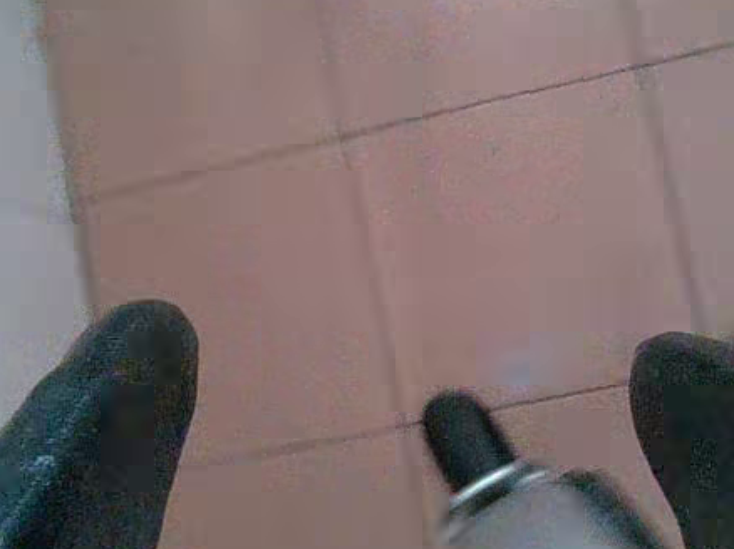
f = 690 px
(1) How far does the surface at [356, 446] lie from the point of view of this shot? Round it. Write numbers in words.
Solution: sixty-eight centimetres
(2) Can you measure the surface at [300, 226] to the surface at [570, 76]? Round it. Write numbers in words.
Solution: thirty centimetres
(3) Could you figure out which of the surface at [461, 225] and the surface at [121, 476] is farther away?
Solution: the surface at [461, 225]
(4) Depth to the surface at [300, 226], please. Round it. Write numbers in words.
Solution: seventy centimetres
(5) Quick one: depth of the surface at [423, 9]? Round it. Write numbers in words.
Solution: seventy centimetres
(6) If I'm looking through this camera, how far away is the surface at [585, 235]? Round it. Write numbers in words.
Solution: sixty-six centimetres
